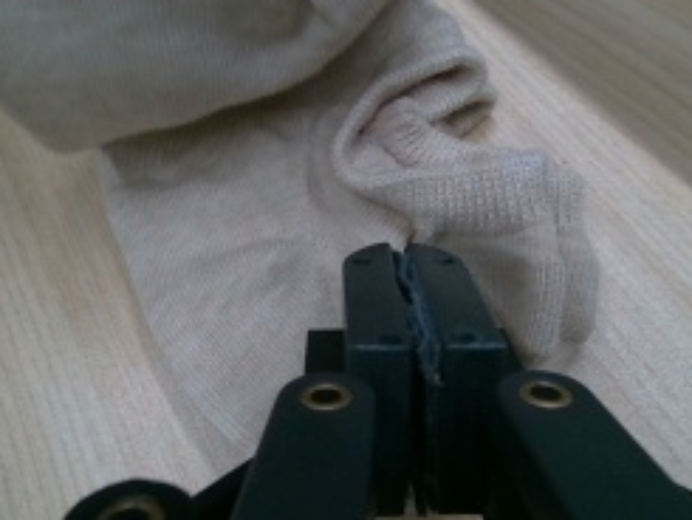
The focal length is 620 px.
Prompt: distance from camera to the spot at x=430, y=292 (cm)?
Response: Roughly 7.5 cm.

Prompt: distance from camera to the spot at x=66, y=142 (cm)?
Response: Roughly 11.8 cm.

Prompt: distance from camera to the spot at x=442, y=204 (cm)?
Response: Roughly 9.7 cm.

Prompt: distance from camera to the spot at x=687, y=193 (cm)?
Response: Roughly 12.2 cm.

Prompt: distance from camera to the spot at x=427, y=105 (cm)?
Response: Roughly 11.5 cm.

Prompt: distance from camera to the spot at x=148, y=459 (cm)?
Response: Roughly 11.1 cm.

